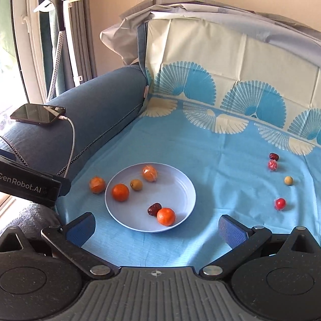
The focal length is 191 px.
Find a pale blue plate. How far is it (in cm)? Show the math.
Pixel: (184, 188)
Endpoints: (104, 197), (195, 197)
Span in pixels = 195 - 104 = 91 px
True span: about 19.6 cm
Depth = focal length * true span / span in pixels = 191 * 19.6 / 91 = 41.1 cm
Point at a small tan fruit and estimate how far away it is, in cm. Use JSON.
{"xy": [136, 184], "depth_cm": 42.9}
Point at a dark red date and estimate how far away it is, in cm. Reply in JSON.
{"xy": [153, 209], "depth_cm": 38.2}
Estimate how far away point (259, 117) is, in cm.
65.4
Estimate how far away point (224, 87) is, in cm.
65.1
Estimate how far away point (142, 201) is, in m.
0.416
